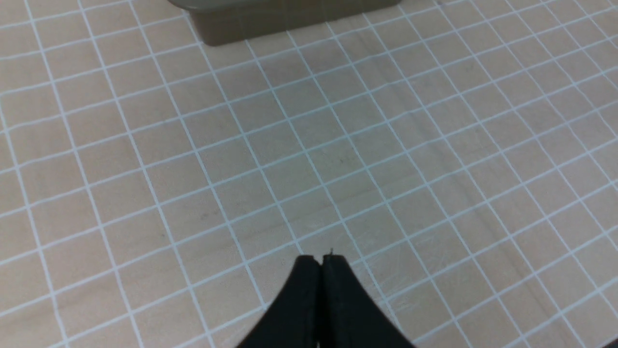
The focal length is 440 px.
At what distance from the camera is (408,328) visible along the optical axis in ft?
1.209

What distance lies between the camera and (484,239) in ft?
1.355

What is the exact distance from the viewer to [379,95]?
0.461 metres

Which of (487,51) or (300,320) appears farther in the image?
(487,51)

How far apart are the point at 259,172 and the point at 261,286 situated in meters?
0.103

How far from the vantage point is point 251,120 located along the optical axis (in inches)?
16.68

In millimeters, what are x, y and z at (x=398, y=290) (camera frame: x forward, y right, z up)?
(380, 76, -96)

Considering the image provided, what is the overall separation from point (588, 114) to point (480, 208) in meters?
0.196

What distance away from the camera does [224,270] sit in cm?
36.2

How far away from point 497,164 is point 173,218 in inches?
12.69

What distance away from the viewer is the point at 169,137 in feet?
1.322

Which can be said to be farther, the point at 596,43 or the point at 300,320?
the point at 596,43

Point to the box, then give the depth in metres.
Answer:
[271, 19], 0.436 metres

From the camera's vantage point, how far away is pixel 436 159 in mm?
440

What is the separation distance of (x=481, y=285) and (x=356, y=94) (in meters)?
0.222

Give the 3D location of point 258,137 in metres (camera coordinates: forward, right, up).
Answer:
(0.417, -0.050, 0.040)

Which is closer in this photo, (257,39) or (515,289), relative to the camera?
(515,289)

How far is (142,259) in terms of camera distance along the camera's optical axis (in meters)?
0.355
